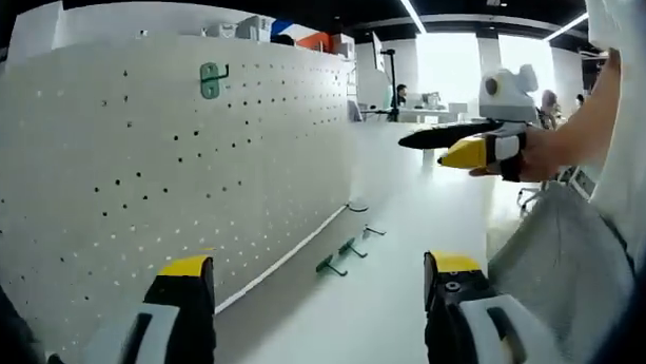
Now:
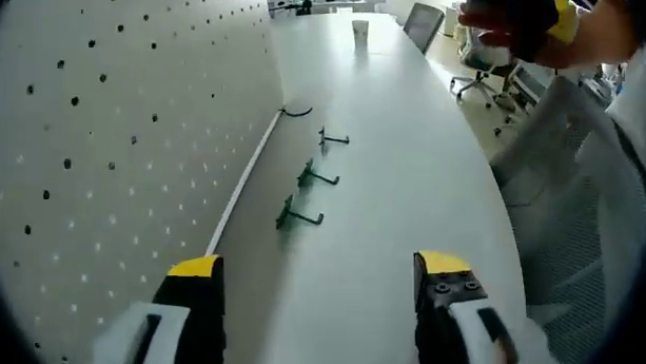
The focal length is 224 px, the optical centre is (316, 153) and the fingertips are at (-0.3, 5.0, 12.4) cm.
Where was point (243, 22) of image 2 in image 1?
[322, 129]
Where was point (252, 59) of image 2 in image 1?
[326, 157]
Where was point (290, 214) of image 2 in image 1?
[327, 266]
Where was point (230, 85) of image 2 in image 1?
[305, 172]
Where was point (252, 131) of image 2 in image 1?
[316, 216]
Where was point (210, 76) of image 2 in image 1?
[290, 162]
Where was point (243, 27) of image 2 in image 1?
[322, 131]
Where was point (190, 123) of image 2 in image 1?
[267, 196]
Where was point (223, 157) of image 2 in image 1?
[288, 228]
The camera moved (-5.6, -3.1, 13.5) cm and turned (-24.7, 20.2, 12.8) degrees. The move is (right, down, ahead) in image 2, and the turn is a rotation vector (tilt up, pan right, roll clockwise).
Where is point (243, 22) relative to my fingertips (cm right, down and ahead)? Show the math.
Same point in image 1: (322, 129)
Lens distortion: too large to triangulate
Estimated depth ≈ 24.5 cm
Right of the camera ≈ -9.5 cm
Down from the camera ≈ -17.1 cm
From the fingertips = (right, down, depth) - fingertips = (-9.5, -17.1, 24.5) - (-0.3, 5.0, 12.4) = (-9.2, -22.1, 12.1) cm
If I closed now, would that point be between the fingertips? no
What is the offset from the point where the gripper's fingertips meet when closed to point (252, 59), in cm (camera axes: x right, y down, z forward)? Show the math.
Same point in image 1: (326, 157)
Lens distortion: too large to triangulate
Estimated depth ≈ 28.5 cm
Right of the camera ≈ -9.0 cm
Down from the camera ≈ -13.1 cm
From the fingertips = (right, down, depth) - fingertips = (-9.0, -13.1, 28.5) - (-0.3, 5.0, 12.4) = (-8.7, -18.1, 16.1) cm
If I closed now, would that point be between the fingertips? no
